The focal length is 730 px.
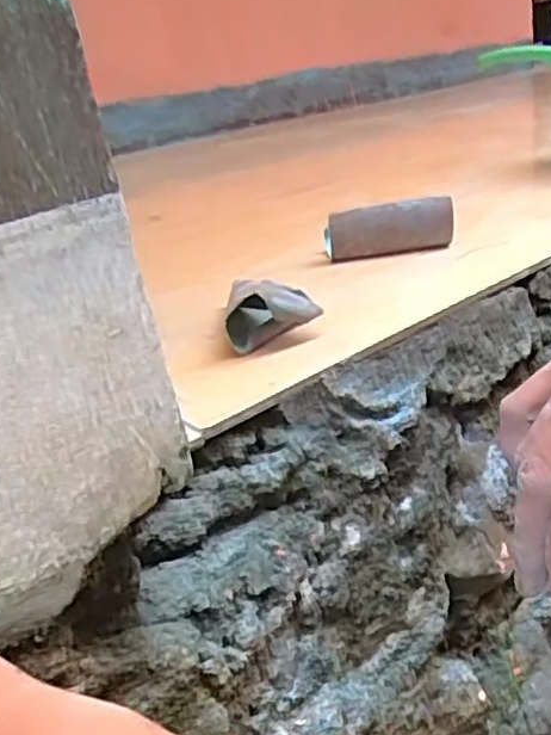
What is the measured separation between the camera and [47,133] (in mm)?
242

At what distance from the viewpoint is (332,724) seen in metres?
0.414

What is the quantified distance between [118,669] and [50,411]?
0.417ft

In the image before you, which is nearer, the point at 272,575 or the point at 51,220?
the point at 51,220

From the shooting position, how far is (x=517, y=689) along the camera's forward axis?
558 millimetres

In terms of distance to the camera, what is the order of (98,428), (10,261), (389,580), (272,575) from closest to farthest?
(10,261) < (98,428) < (272,575) < (389,580)

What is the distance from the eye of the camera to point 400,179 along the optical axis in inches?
37.28

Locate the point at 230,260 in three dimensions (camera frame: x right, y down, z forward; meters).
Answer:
(-0.036, -0.095, 0.675)

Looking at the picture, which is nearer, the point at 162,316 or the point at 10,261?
the point at 10,261

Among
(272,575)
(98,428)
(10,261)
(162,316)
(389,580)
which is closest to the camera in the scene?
(10,261)

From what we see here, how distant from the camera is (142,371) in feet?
0.922

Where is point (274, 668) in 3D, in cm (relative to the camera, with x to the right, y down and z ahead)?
(0.1, 16.6, 40.4)

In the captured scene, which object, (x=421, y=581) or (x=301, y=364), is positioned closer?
(x=301, y=364)

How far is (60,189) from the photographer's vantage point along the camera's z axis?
249 millimetres

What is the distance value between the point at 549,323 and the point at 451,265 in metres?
0.092

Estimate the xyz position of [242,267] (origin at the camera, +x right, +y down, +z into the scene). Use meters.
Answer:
(-0.025, -0.086, 0.650)

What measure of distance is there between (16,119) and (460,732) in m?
0.495

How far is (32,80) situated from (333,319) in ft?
0.886

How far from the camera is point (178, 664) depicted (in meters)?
0.338

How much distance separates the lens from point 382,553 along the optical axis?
0.455 meters

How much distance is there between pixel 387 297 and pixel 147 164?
109.8 cm

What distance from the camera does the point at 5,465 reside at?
25.5 cm

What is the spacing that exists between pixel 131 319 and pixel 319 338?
20.2cm
